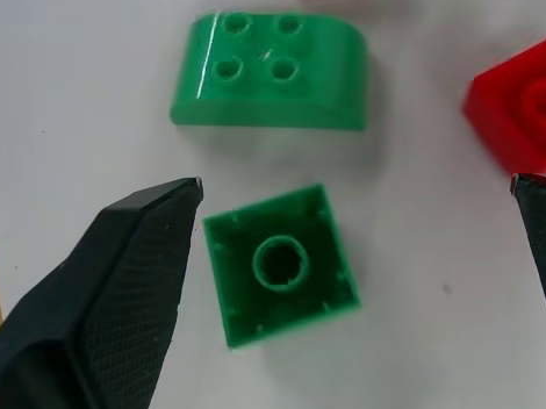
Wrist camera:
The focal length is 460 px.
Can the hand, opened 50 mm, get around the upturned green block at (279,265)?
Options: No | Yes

Yes

